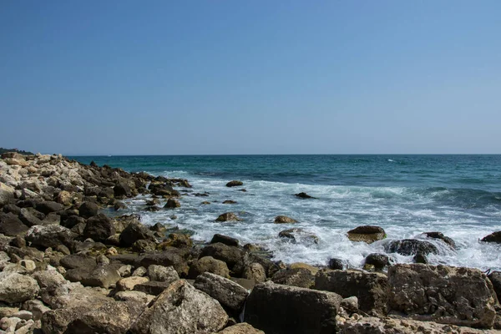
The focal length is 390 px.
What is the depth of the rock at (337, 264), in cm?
801.6
